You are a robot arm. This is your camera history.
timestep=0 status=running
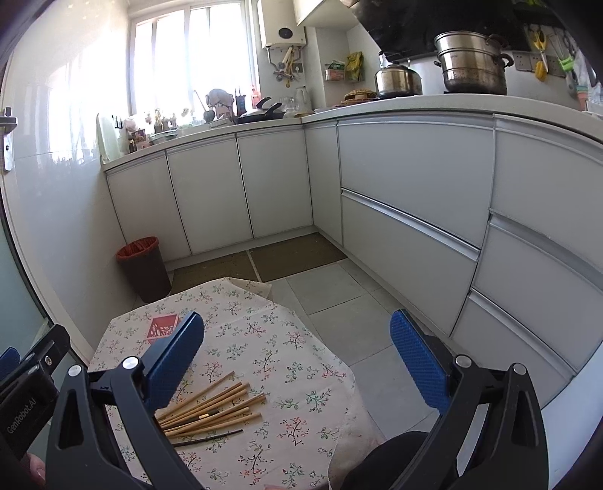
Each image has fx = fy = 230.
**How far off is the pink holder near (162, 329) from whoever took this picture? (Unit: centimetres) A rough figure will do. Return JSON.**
{"value_cm": 44}

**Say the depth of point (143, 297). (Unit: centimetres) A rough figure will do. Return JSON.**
{"value_cm": 105}

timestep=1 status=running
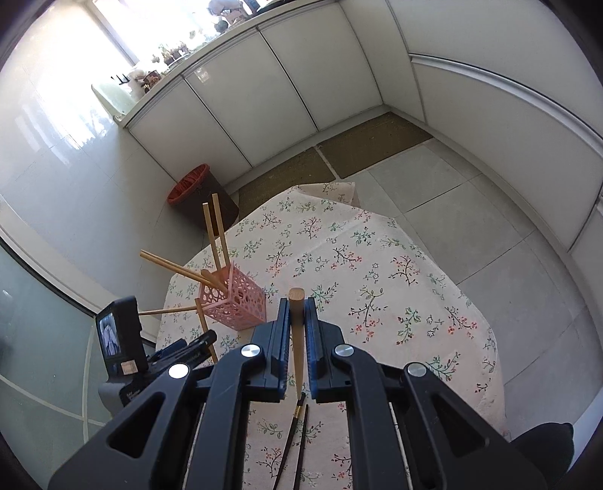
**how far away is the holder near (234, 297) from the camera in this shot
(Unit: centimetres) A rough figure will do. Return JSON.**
{"value_cm": 34}

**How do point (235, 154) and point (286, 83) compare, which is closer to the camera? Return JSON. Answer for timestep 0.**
{"value": "point (235, 154)"}

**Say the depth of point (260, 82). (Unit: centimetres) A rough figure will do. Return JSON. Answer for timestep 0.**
{"value_cm": 148}

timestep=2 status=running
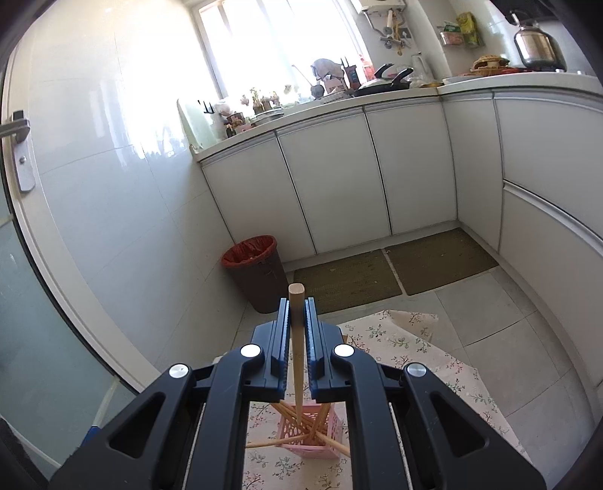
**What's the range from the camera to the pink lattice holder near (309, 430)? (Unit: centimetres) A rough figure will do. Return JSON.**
{"value_cm": 26}

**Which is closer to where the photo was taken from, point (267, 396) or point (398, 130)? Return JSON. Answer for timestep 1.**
{"value": "point (267, 396)"}

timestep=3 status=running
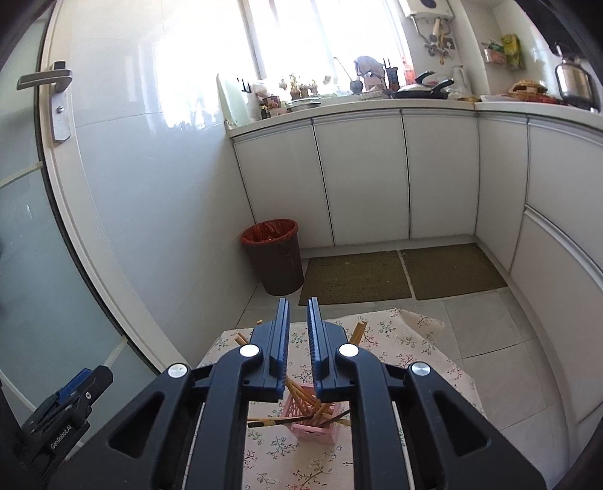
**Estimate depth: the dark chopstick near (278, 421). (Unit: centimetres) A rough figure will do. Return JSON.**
{"value_cm": 25}

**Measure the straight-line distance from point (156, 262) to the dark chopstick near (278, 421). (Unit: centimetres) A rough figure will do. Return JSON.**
{"value_cm": 54}

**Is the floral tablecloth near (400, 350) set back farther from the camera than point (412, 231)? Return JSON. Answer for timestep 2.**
{"value": false}

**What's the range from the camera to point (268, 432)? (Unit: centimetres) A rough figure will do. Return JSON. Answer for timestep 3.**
{"value_cm": 32}

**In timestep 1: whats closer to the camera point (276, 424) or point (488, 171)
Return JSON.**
{"value": "point (276, 424)"}

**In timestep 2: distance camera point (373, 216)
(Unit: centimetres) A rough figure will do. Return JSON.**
{"value_cm": 108}

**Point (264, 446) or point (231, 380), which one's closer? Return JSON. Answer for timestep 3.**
{"value": "point (231, 380)"}

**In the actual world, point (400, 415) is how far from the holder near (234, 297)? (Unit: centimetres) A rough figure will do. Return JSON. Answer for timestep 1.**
{"value_cm": 32}

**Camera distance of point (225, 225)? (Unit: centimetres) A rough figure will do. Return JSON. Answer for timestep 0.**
{"value_cm": 134}

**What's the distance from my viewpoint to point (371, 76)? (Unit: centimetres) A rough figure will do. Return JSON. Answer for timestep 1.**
{"value_cm": 89}

